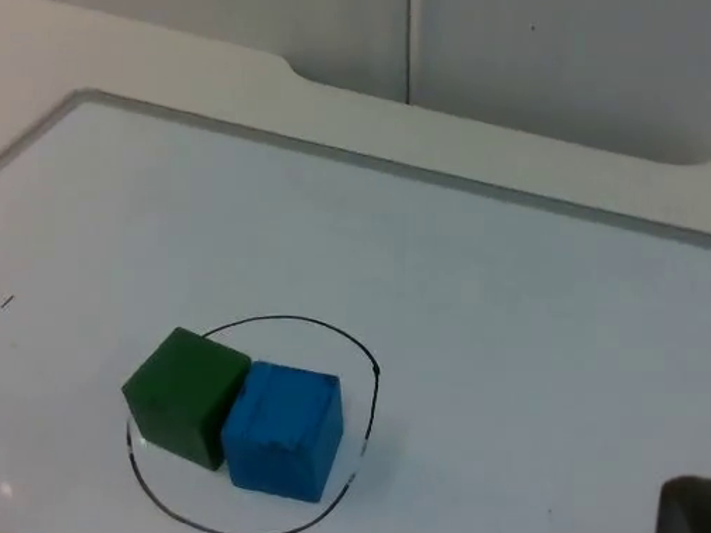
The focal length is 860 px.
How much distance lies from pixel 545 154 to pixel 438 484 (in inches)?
12.82

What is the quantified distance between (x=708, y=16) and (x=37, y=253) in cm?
50.1

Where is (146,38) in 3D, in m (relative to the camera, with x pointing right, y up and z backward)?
(-0.197, 0.214, -0.836)

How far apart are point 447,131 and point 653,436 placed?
32.7cm

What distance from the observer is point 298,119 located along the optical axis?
73.1 centimetres

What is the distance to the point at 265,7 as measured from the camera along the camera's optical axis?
31.31 inches

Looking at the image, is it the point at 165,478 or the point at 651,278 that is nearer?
the point at 165,478

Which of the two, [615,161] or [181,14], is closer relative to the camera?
[615,161]

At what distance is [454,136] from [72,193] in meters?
0.301

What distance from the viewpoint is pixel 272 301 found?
567 millimetres

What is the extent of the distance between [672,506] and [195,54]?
2.502 ft

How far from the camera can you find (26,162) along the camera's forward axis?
690 mm

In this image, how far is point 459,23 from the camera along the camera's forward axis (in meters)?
0.717

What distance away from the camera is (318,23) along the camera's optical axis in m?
0.781

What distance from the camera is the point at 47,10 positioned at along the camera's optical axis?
88.3 centimetres

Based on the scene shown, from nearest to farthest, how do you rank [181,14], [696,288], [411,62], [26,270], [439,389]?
[439,389]
[696,288]
[26,270]
[411,62]
[181,14]

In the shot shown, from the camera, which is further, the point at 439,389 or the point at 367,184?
the point at 367,184

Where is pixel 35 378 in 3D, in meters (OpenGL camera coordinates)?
(-0.192, -0.068, -0.527)

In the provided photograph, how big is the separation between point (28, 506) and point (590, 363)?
32.8 centimetres

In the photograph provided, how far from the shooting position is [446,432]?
0.484m

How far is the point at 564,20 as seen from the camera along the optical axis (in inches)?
26.39

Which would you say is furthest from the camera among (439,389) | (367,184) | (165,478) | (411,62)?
(411,62)

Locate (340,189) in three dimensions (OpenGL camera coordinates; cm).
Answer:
(-1.1, 5.8, -65.2)
